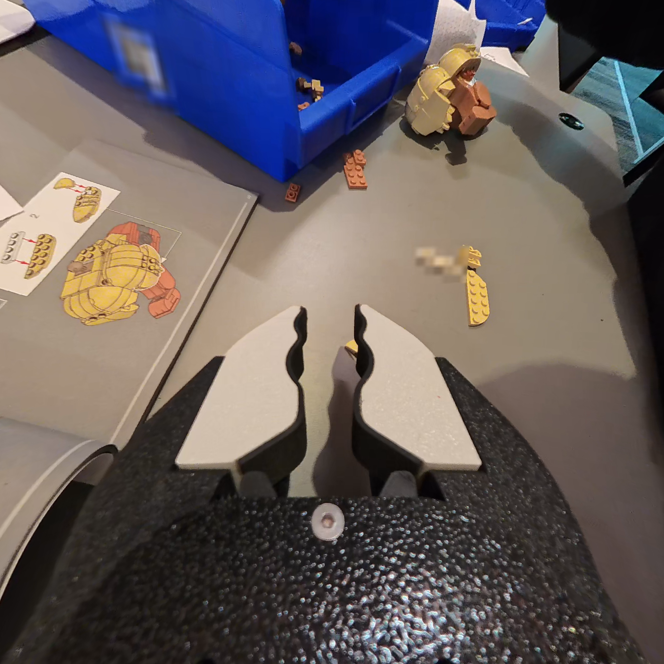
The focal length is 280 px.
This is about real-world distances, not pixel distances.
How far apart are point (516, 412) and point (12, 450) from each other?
0.243 m

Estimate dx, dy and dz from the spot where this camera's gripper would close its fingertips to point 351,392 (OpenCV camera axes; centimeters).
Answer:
(1.3, 4.6, 2.0)

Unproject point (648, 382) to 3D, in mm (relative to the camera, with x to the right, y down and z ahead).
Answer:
(236, 38, 207)

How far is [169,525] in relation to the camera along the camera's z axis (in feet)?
0.170

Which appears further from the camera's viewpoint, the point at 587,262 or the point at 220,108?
the point at 587,262

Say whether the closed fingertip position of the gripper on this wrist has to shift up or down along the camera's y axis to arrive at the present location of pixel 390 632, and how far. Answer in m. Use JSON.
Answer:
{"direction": "down", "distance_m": 0.052}

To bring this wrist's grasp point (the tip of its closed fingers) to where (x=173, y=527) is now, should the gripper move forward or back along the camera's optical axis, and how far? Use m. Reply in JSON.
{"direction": "back", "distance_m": 0.095}

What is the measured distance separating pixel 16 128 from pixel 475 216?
355mm

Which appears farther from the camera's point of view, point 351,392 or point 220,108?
point 220,108

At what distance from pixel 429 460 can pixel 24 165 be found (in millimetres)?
289

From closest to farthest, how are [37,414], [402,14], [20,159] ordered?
1. [37,414]
2. [20,159]
3. [402,14]

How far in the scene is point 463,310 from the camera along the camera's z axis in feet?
0.667

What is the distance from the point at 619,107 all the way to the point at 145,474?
4155mm

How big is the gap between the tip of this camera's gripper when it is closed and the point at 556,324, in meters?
0.188

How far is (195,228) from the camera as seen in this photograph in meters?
0.186

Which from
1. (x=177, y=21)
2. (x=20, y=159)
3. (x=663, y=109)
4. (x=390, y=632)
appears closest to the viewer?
(x=390, y=632)

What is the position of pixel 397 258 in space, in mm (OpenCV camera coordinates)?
(49, -56, 211)

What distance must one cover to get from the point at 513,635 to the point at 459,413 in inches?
1.67

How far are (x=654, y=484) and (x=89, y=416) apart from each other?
0.323m

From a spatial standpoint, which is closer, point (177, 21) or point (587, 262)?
point (177, 21)

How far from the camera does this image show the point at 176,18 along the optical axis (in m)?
0.159

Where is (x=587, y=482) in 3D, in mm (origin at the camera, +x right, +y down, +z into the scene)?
(153, 90, 167)

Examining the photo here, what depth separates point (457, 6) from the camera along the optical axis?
330 mm

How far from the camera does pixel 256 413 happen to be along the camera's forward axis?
7.3cm

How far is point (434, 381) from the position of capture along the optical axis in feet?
0.275

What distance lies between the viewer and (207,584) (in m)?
0.042

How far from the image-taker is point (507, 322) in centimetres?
20.6
